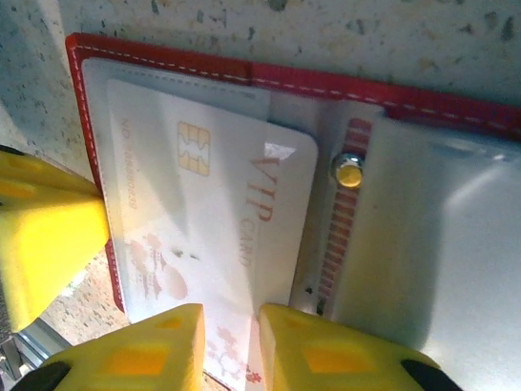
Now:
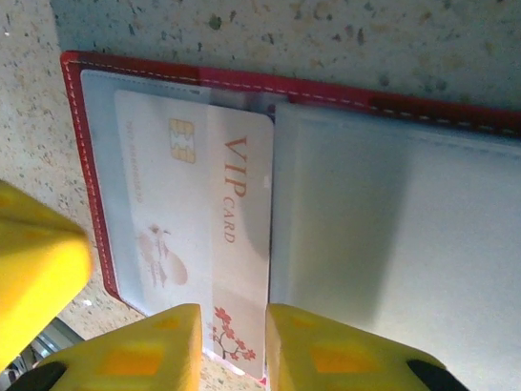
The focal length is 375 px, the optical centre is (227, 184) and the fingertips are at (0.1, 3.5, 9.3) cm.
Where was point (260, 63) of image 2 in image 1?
[340, 60]
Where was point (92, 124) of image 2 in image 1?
[96, 122]
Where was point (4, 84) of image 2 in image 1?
out of view
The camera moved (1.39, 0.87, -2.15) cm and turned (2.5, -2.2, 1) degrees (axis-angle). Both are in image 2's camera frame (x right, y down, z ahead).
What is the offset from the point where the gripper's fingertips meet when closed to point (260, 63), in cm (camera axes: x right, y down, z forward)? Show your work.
Match in image 1: (340, 60)
Lens distortion: small
Corrected for the turn = (340, 60) rotated by (-2.5, 2.2, -1) degrees = (352, 74)
Parallax in x = 352 − 260 = 92 px
Pixels from centre = 352 − 227 = 125 px
Depth = (focal length × move right − pixels from centre × move ahead) / parallax = (375 × 1.39 − 125 × (-2.15)) / 92 = (521.25 − (-268.75)) / 92 = 790 / 92 = 8.6 cm
Right of the camera = (x − centre x) × depth / focal length = (260 − 227) × 8.6 / 375 = 0.8 cm
Down from the camera = (y − centre y) × depth / focal length = (63 − 184) × 8.6 / 375 = -2.8 cm
From the fingertips = (right, down, depth) − fingertips = (0.8, -2.8, 8.6) − (0.1, 3.5, 9.3) = (0.7, -6.3, -0.7) cm
Between the fingers? no
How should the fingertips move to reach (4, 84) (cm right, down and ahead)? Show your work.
Match in image 1: out of view, so can't triangulate
Estimated depth ≈ 16.9 cm
Right of the camera ≈ -10.2 cm
Down from the camera ≈ -4.6 cm
From the fingertips = (right, down, depth) − fingertips = (-10.2, -4.6, 16.9) − (0.1, 3.5, 9.3) = (-10.3, -8.1, 7.6) cm
Between the fingers? no
